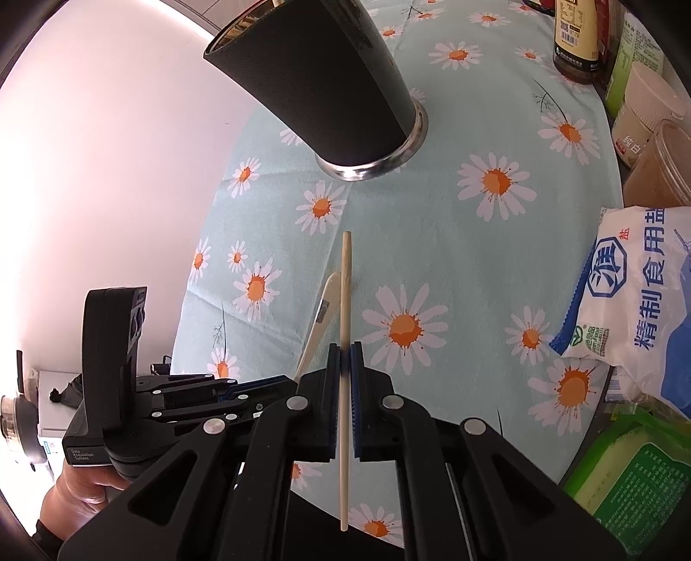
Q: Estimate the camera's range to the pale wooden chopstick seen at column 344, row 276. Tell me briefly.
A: Close to 5 inches.
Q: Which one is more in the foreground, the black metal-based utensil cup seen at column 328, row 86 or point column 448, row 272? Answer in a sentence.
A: Pretty sure it's the black metal-based utensil cup seen at column 328, row 86.
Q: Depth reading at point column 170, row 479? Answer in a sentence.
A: It's 2 inches away.
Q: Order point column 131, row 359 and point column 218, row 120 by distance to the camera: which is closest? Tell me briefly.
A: Closer: point column 131, row 359
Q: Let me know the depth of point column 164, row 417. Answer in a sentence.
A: I'd estimate 5 inches.
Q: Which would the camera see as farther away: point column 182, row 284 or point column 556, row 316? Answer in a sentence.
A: The farther one is point column 182, row 284.
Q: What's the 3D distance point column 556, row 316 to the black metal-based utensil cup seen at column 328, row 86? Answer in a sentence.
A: I get 8 inches.
